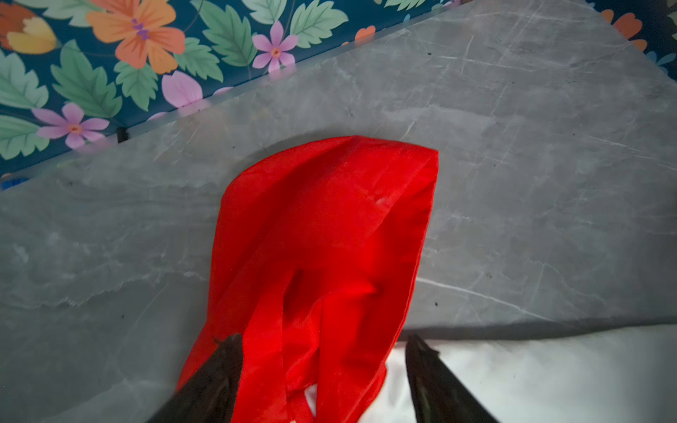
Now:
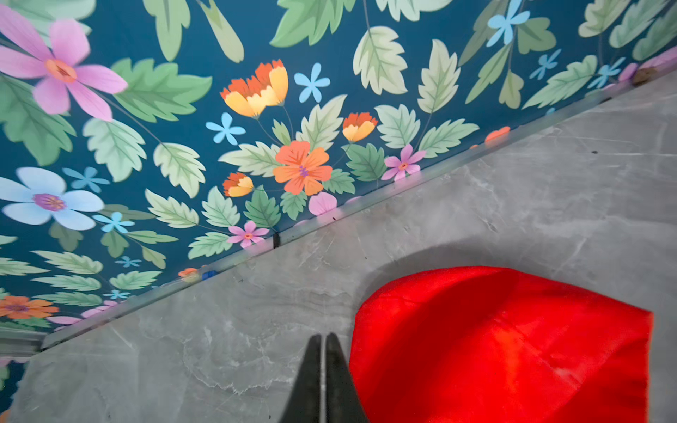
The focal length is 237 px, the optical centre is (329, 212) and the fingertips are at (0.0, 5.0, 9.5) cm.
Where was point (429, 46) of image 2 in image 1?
out of view
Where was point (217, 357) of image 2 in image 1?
[40, 275]
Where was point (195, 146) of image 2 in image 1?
out of view
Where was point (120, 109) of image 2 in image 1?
out of view
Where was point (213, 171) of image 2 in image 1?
out of view
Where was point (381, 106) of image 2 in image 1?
out of view
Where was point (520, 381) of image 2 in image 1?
[350, 214]
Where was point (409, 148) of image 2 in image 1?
[279, 28]
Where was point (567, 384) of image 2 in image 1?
[382, 209]
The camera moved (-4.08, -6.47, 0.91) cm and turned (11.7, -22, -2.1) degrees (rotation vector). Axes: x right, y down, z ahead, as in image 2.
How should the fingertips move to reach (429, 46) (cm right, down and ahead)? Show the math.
Match in image 1: out of view, so can't triangulate
Depth by eye ≈ 22.4 cm
Right of the camera ≈ 9.5 cm
Down from the camera ≈ -14.7 cm
Offset = (right, down, depth) − fingertips = (9.5, -14.7, 22.4) − (0.0, 5.0, 9.5) = (9.5, -19.7, 12.9) cm
Is that point where the fingertips would close? no
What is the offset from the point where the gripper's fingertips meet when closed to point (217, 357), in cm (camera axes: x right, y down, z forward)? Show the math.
Match in image 1: (40, 275)
Lens distortion: small, but non-square pixels can throw off triangulation
Depth by eye ≈ 29.0 cm
Right of the camera ≈ -13.7 cm
Down from the camera ≈ 16.7 cm
Offset = (right, down, depth) − fingertips = (-13.7, 16.7, 29.0) − (0.0, 5.0, 9.5) = (-13.7, 11.7, 19.5) cm
Is that point where the fingertips would close? no
